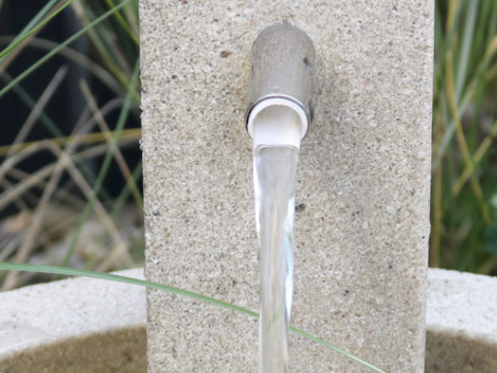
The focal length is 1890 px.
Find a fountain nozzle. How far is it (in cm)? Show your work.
Pixel: (280, 84)
Edges: (275, 144), (286, 21)
Size in the image = √((286 - 275)² + (144 - 21)²) = 123 px
True size ≈ 6.7 cm
Depth = focal length × true size / size in the image = 1890 × 6.7 / 123 = 103.0 cm
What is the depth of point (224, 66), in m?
1.086
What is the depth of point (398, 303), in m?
1.150
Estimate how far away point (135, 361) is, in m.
1.260
